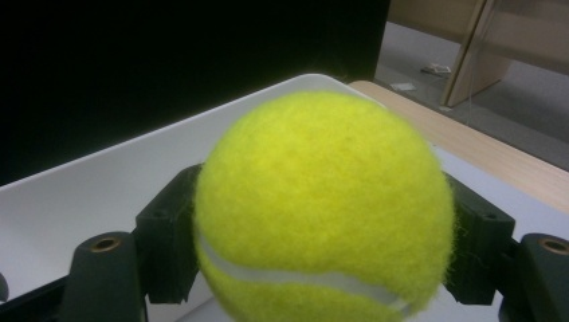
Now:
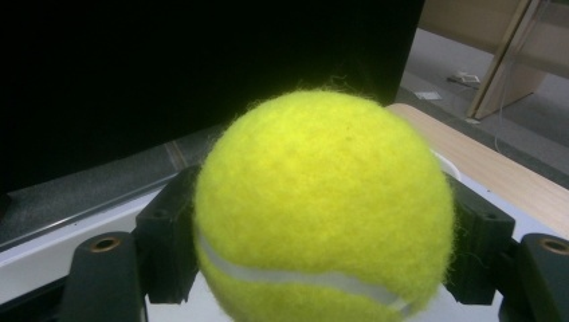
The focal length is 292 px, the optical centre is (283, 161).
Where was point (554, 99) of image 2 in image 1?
[520, 85]
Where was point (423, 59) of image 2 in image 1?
[397, 53]
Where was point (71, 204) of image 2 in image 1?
hidden
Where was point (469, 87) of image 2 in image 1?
[441, 78]
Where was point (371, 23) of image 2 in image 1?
[342, 17]
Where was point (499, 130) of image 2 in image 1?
[471, 116]
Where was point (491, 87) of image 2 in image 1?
[460, 75]
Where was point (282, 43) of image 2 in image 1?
[257, 39]
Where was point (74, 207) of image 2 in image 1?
hidden
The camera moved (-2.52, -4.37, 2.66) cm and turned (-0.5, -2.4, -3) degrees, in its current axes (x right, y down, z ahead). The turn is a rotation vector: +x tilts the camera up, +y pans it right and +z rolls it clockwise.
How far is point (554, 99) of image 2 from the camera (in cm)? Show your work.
In image 1: (520, 85)
Lens distortion: small
With the camera's turn undone = (520, 85) rotated by (0.5, 2.4, 3) degrees = (545, 93)
Parallax in x = 545 - 554 = -9 px, too small to triangulate
Depth by eye ≈ 166.2 cm
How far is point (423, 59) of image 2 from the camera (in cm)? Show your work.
In image 1: (397, 53)
Lens distortion: small
With the camera's turn undone = (397, 53) rotated by (0.5, 2.4, 3) degrees = (417, 55)
Parallax in x = 417 - 423 = -6 px, too small to triangulate
Depth by eye ≈ 210.0 cm
